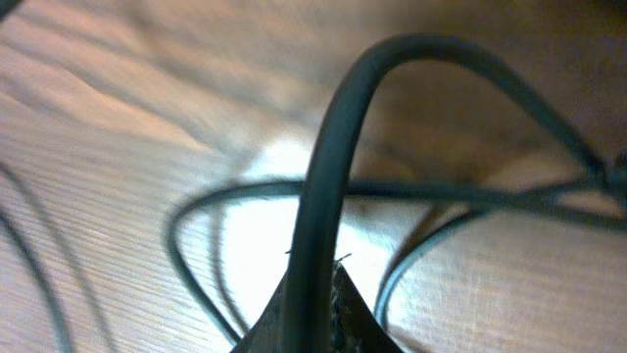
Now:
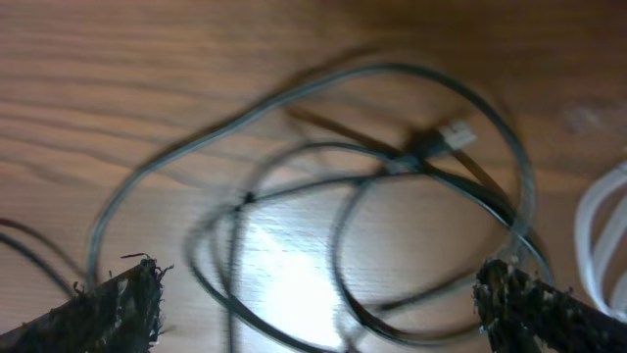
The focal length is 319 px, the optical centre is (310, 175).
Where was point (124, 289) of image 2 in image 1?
on the gripper
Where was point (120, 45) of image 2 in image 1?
out of view
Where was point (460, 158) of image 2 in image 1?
out of view
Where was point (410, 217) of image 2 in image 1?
[561, 265]
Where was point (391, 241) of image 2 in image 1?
[511, 296]
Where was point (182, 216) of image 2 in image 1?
[186, 185]
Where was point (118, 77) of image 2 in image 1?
out of view
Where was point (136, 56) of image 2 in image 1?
out of view
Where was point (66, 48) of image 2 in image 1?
out of view
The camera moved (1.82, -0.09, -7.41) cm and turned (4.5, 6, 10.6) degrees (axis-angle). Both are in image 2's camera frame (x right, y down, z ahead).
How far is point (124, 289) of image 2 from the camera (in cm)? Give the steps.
In image 1: it moves with the camera, so can't triangulate
Depth by eye ~ 8.1 cm
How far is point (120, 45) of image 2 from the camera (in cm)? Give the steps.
In image 1: out of view, so can't triangulate
Depth by eye ~ 17.6 cm
